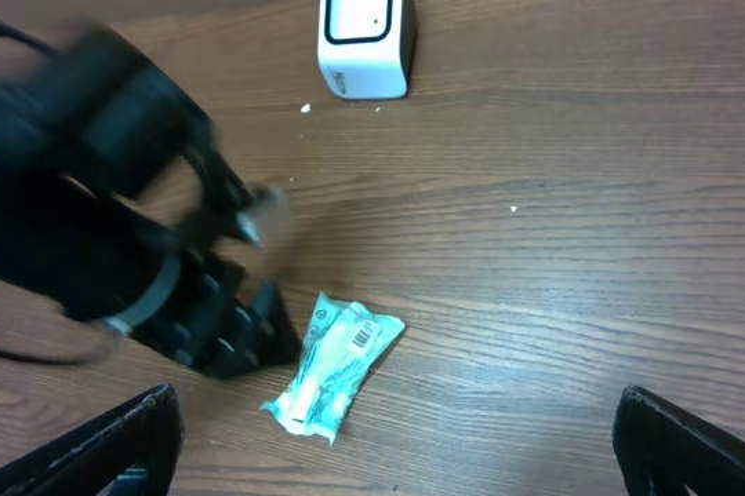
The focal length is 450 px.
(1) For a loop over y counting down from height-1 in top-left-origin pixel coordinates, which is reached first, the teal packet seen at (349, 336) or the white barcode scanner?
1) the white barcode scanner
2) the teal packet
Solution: 2
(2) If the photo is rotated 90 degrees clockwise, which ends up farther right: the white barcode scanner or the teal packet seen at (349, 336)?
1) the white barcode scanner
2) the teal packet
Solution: 1
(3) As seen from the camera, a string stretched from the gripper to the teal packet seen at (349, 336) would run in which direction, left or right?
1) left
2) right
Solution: 1
